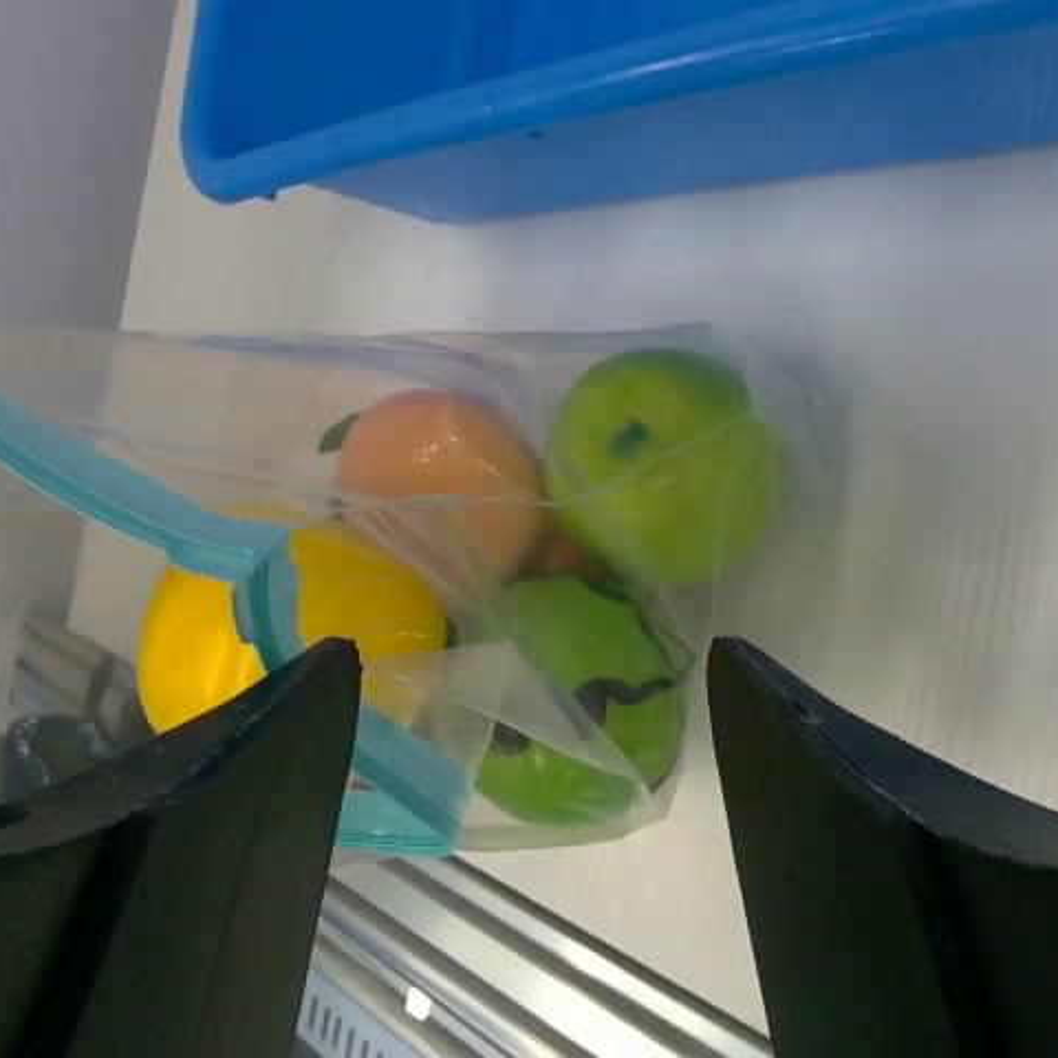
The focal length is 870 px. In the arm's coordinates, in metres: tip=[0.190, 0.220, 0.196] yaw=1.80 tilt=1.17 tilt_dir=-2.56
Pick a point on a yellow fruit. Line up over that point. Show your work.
Yellow fruit: pixel (360, 596)
Where the gripper would land: (879, 671)
Gap right in the image: about -0.065 m
Gap up in the image: about 0.015 m
Image right, in the arm's axes = (cos(yaw), sin(yaw)) = (cos(1.80), sin(1.80)) = (-0.227, 0.974)
Image up, in the arm's axes = (-sin(yaw), cos(yaw)) = (-0.974, -0.227)
Move = gap right * image right + gap up * image up = -0.065 * (-0.227, 0.974) + 0.015 * (-0.974, -0.227) = (0.000, -0.067) m
New position = tip + move = (0.190, 0.220) + (0.000, -0.067) = (0.190, 0.153) m
Length of the move = sqrt(0.000^2 + (-0.067)^2) = 0.067 m
Lined up already (within 0.02 m)? 0.067 >= 0.02, so no
